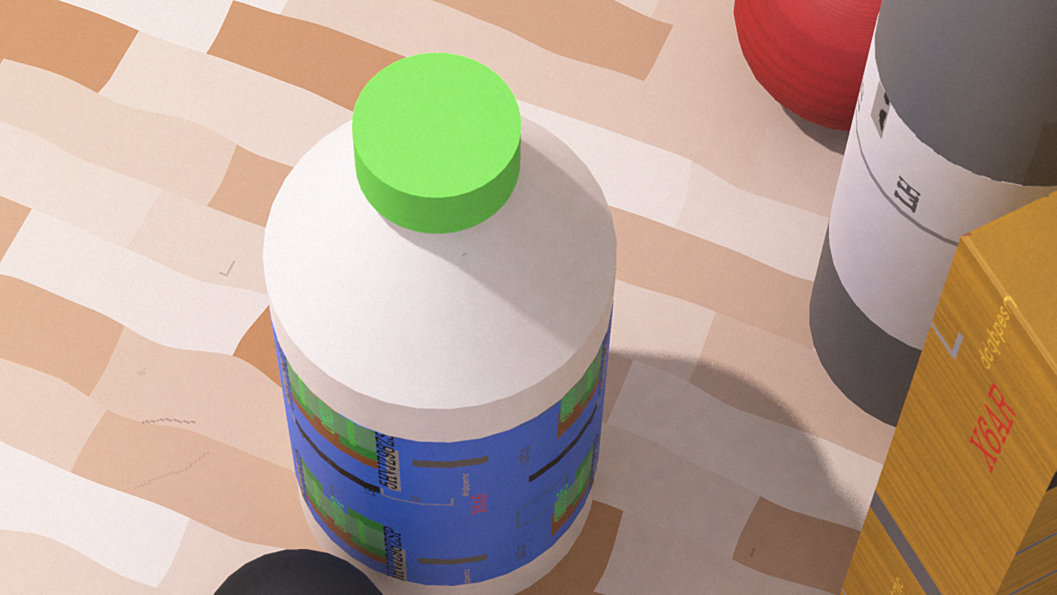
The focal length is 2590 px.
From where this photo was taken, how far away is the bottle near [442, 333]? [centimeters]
About 47.5 centimeters.
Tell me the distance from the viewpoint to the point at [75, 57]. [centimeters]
About 64.1 centimeters.
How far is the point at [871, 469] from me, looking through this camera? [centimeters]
About 59.3 centimeters.
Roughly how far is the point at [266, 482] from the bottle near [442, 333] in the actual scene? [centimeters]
About 12.7 centimeters.
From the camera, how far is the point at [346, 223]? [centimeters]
About 47.5 centimeters.
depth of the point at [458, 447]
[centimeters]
About 49.8 centimeters.
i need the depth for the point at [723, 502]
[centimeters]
About 58.9 centimeters.
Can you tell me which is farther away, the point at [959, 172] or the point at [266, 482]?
The point at [266, 482].
